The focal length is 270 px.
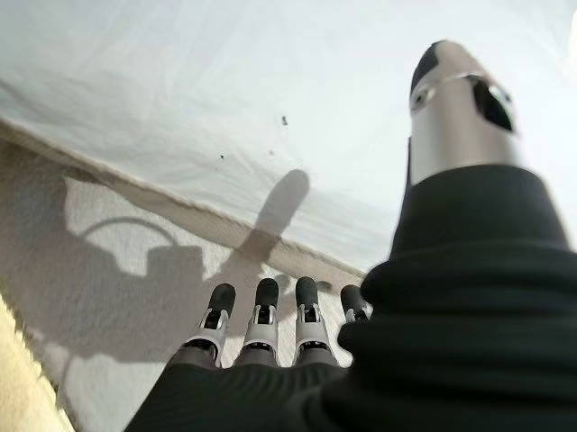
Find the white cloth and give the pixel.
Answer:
(224, 108)

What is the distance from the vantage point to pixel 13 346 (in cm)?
16.9

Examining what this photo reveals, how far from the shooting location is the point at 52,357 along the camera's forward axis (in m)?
0.166
